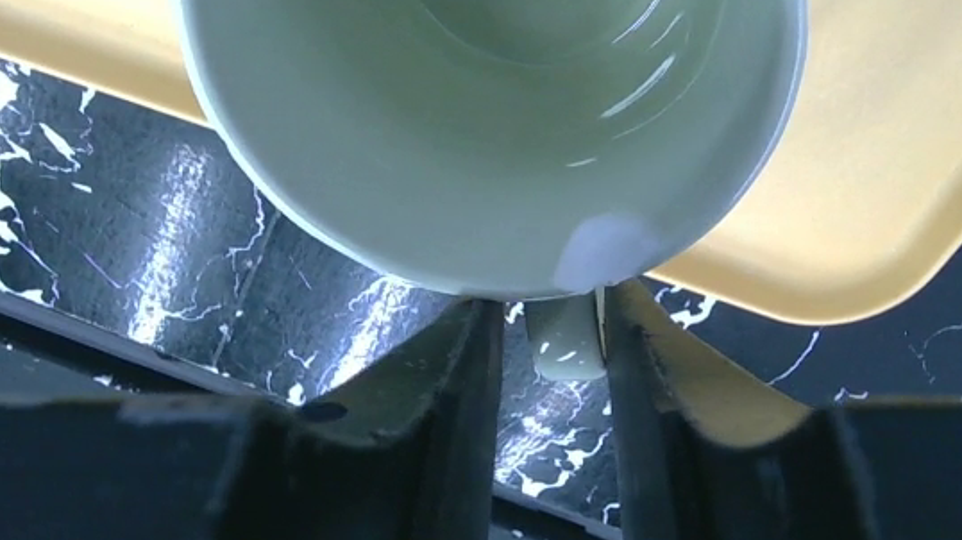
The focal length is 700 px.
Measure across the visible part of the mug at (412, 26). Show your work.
Real span: about 9.3 cm
Opposite edges: (181, 26), (805, 26)
Span in the image = 805 - 181 = 624 px
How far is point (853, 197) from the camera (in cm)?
20.5
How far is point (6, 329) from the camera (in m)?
0.264
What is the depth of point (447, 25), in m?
0.174
